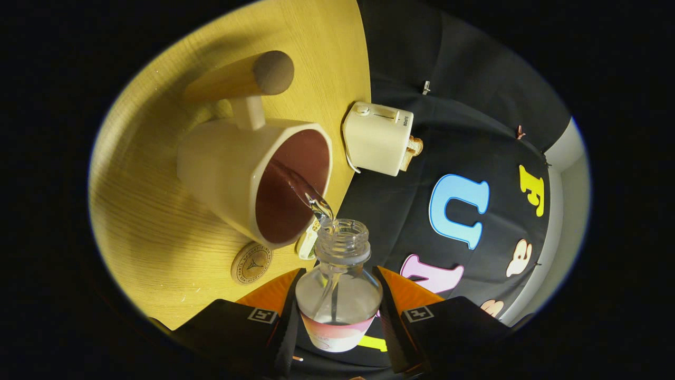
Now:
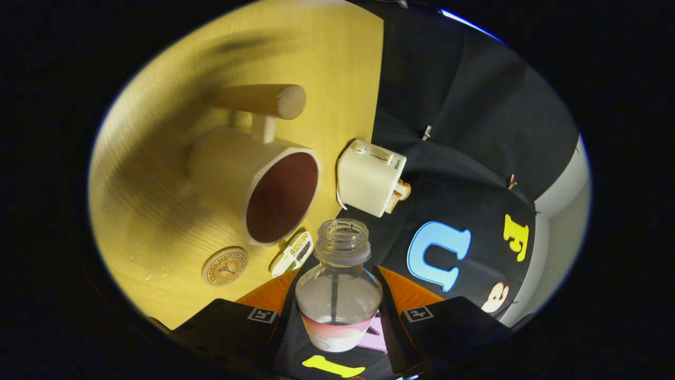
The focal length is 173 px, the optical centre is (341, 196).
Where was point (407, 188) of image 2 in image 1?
[419, 143]
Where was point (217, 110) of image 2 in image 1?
[194, 108]
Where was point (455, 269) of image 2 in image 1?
[478, 224]
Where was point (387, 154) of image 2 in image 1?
[392, 112]
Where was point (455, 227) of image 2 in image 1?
[473, 179]
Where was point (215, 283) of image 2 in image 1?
[247, 281]
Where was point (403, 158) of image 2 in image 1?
[410, 114]
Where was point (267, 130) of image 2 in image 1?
[253, 113]
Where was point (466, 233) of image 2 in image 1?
[484, 185]
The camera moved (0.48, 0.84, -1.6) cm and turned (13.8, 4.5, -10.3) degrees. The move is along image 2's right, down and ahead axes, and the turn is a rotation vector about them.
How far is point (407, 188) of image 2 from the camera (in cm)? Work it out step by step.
Match in image 1: (419, 143)
Lens distortion: too large to triangulate
Depth by eye ≈ 48.5 cm
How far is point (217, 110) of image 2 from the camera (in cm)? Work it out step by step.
Match in image 1: (194, 108)
Lens distortion: too large to triangulate
Depth by eye ≈ 9.4 cm
